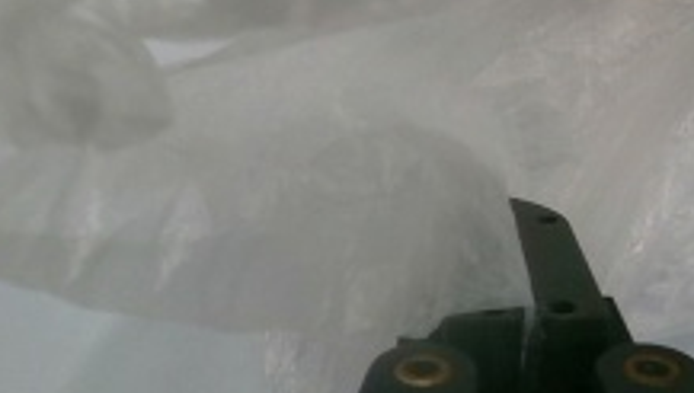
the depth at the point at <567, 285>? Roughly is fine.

About 8 centimetres

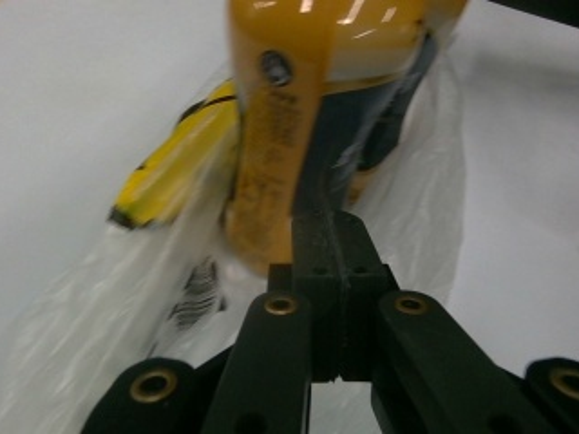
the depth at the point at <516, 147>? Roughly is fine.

About 29 centimetres

